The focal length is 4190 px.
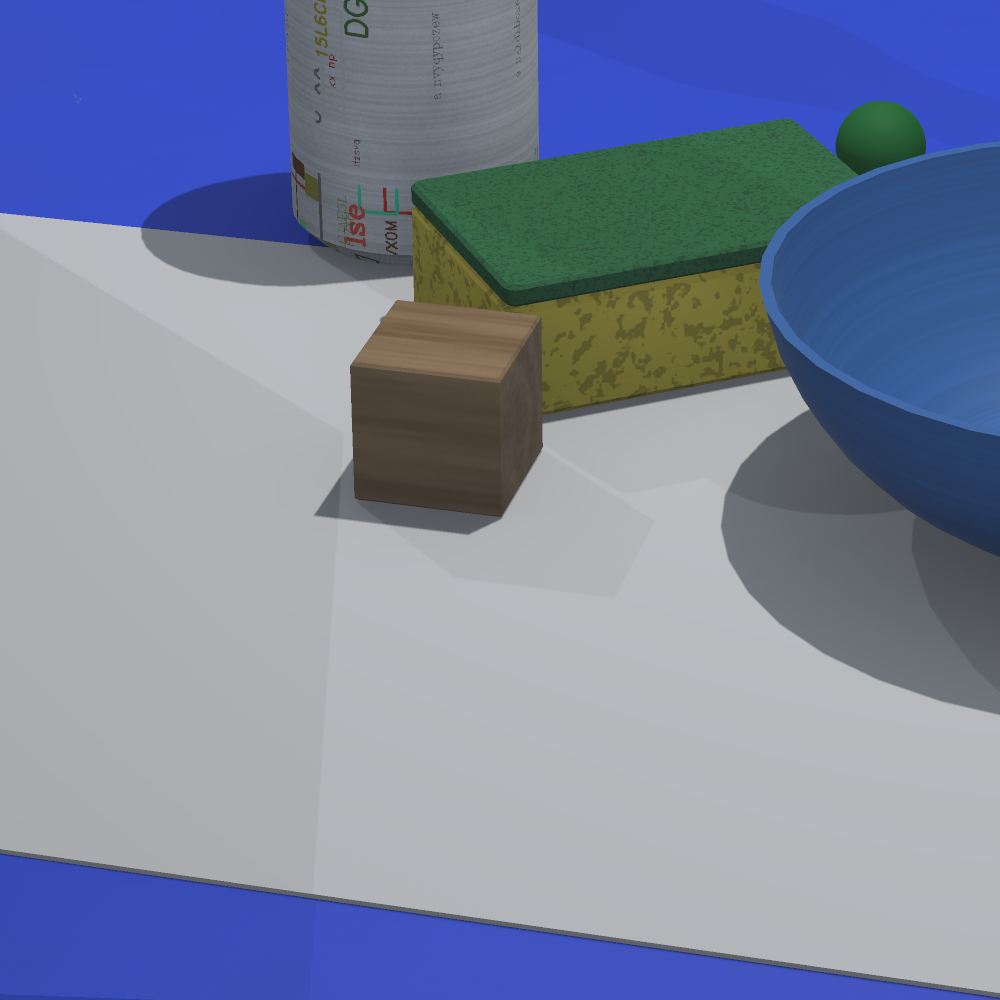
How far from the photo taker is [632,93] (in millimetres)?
1283

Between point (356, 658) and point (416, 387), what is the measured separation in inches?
3.24

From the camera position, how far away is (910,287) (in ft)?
3.544

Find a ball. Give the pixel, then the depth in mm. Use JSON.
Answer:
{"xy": [879, 136], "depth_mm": 1199}

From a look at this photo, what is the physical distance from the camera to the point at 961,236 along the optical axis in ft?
3.572

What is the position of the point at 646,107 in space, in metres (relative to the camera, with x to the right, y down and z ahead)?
(0.045, -0.119, 1.274)

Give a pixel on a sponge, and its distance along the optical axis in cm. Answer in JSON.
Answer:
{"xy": [626, 254], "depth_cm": 108.4}

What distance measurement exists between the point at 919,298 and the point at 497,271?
109mm

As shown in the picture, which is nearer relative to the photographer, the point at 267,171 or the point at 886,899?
the point at 886,899

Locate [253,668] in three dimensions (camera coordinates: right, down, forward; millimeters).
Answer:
(-57, 39, 977)

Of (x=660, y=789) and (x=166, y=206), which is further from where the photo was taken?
(x=166, y=206)

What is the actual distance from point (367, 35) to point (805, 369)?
0.678 feet

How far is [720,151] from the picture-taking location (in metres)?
1.142

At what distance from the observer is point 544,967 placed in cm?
86.9

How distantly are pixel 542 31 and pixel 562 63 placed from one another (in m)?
0.028

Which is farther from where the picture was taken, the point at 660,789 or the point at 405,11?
the point at 405,11

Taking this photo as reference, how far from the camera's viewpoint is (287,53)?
3.826 feet

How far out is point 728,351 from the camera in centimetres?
110.0

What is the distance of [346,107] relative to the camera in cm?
114.8
